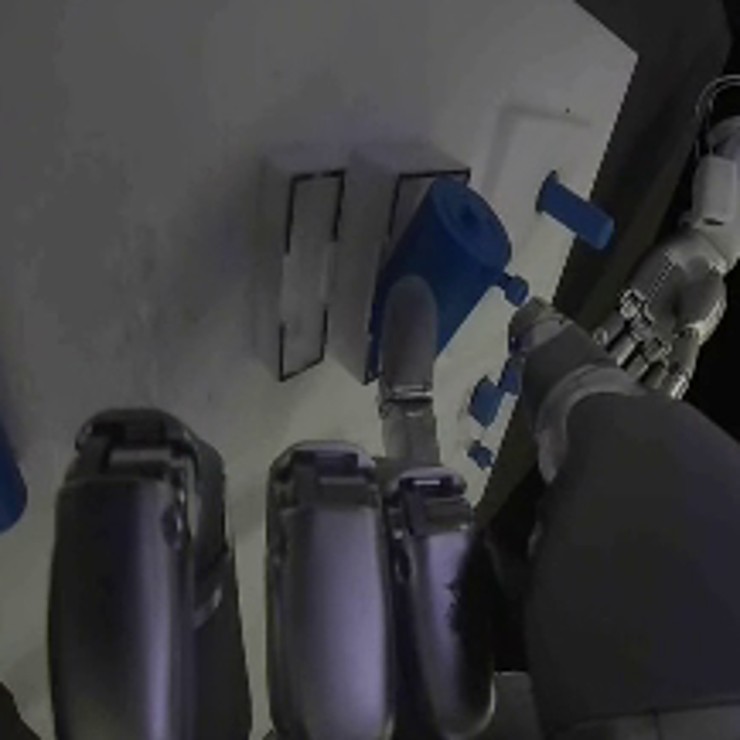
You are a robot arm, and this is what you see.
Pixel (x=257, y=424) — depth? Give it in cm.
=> Approx. 16.9cm
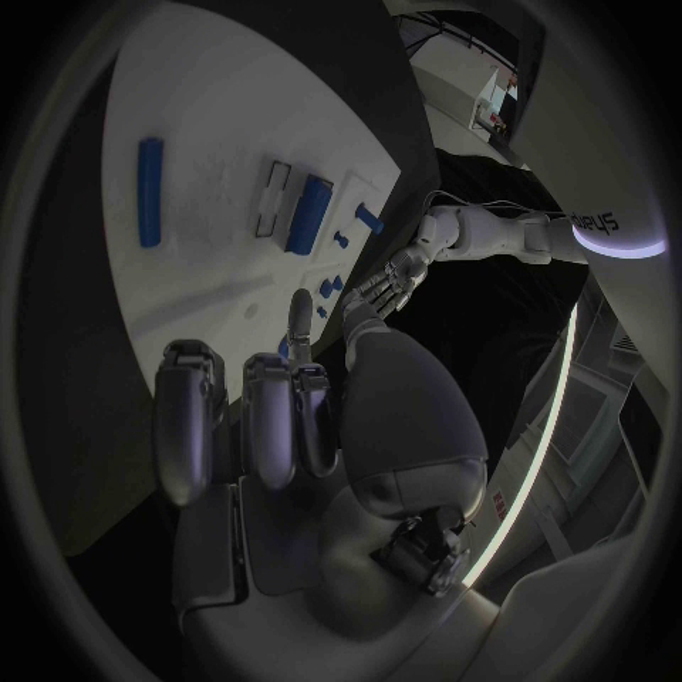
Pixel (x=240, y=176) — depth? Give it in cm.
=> Approx. 11.3cm
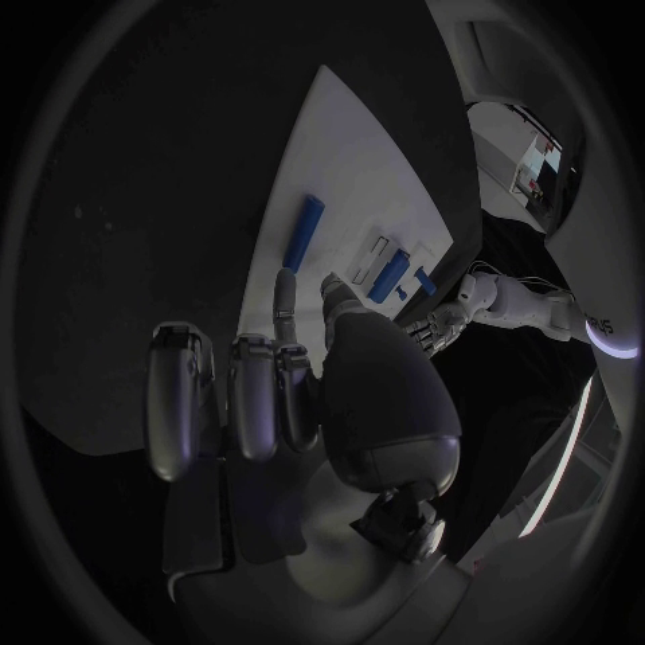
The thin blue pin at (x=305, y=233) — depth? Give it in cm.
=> Approx. 12.2cm
